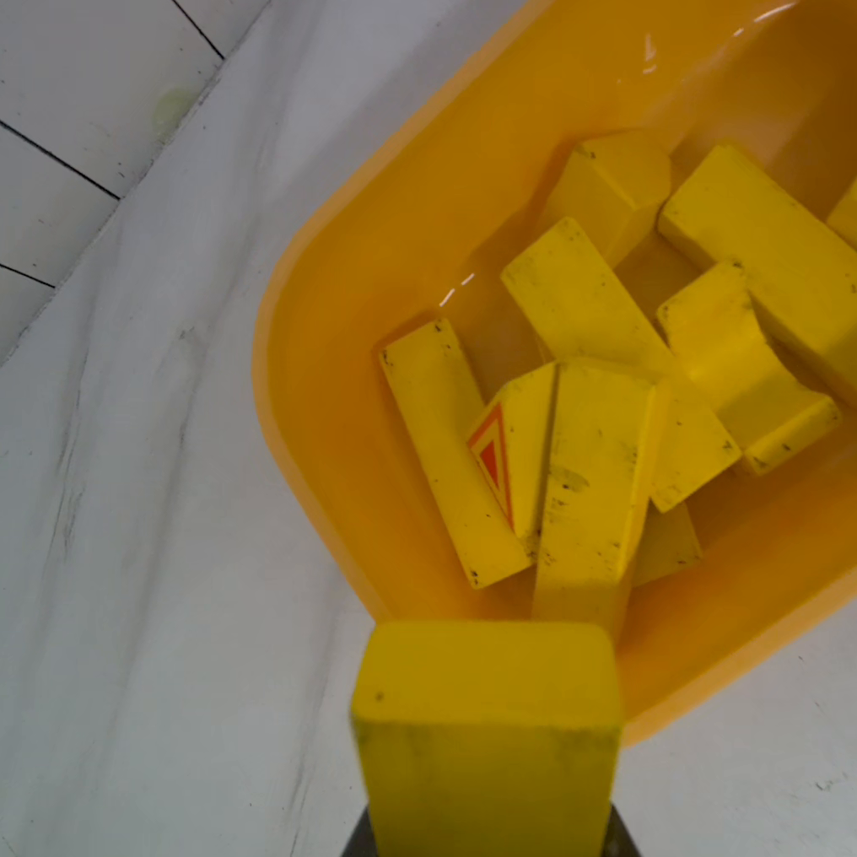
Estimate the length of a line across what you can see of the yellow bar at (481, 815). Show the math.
Physical size ≈ 2.8 cm
Opposite edges: (370, 815), (609, 815)
Size in the image = 609 - 370 = 239 px
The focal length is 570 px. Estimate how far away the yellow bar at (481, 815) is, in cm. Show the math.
Distance = focal length × physical size / size in the image = 570 × 2.8 / 239 = 6.7 cm
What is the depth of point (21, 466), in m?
0.260
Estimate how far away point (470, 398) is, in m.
0.200
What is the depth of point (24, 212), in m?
0.243
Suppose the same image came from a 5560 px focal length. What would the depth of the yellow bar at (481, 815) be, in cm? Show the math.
Distance = focal length × physical size / size in the image = 5560 × 2.8 / 239 = 65.1 cm
